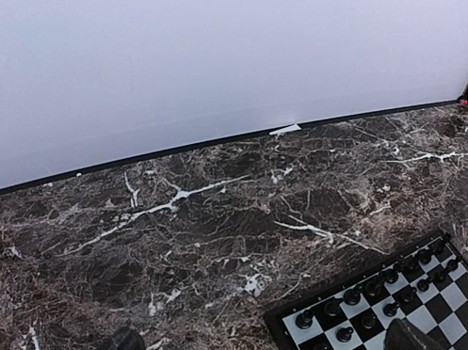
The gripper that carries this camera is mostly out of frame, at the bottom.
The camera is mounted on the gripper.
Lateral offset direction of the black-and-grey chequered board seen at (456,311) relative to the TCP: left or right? Easy: right.
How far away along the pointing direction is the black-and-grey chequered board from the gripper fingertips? Roughly 16.2 cm ahead of the tips.
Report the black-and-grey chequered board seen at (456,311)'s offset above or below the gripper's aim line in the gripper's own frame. Go 19.6 cm down.
